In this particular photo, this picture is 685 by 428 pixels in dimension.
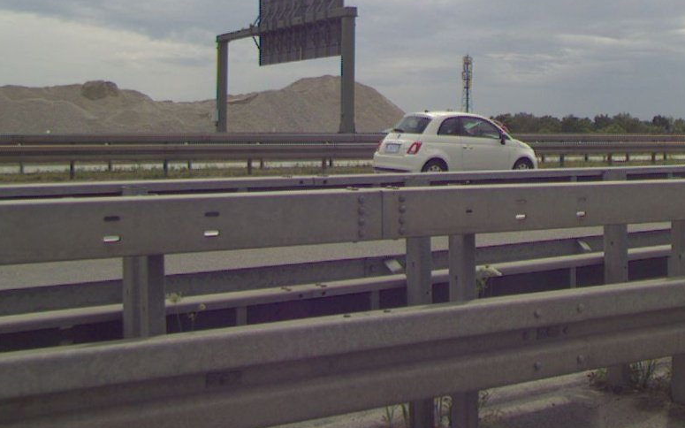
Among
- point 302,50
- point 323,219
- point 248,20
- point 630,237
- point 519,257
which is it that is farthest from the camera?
point 248,20

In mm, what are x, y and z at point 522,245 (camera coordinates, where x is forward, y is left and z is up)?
(5018, -1039, -170)

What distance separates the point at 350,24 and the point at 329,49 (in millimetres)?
2780

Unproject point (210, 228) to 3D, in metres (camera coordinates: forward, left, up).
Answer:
(2.98, 0.44, -0.04)

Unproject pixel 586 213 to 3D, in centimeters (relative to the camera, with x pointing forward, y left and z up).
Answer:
(378, -107, 0)

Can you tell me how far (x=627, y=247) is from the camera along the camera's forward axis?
200 inches

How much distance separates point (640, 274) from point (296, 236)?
2.82 m

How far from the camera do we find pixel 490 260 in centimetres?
484

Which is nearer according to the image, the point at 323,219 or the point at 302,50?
the point at 323,219

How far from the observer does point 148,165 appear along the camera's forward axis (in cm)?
1895

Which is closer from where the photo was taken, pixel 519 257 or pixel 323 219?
pixel 323 219

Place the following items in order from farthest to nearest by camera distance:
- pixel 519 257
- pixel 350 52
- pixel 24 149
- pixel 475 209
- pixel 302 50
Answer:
1. pixel 302 50
2. pixel 350 52
3. pixel 24 149
4. pixel 519 257
5. pixel 475 209

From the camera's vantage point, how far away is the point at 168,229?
9.59ft

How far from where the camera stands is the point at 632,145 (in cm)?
2658

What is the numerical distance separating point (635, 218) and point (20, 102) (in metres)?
79.6

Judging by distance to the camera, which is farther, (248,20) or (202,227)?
(248,20)

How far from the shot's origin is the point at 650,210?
401cm

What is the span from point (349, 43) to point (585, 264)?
39347mm

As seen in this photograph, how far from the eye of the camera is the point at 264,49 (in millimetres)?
51786

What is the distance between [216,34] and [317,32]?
12.2 meters

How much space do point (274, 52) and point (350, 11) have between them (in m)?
8.85

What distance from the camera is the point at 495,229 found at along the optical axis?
3590mm

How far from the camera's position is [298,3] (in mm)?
48219
